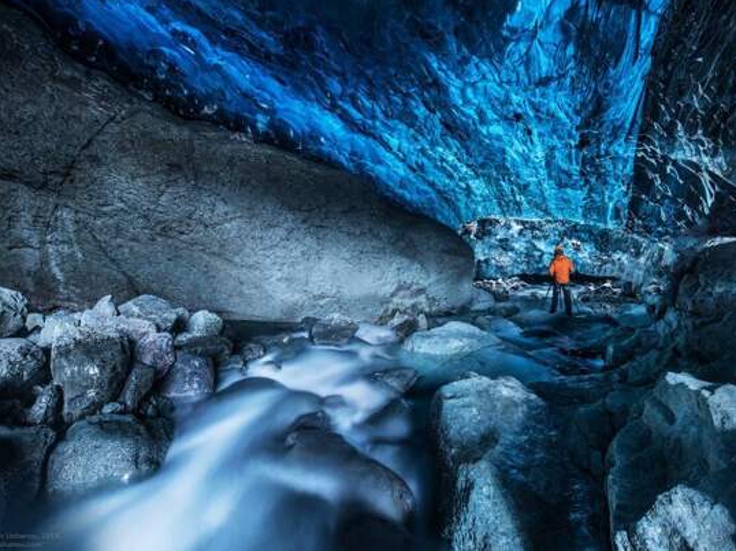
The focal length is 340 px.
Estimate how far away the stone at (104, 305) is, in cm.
461.7
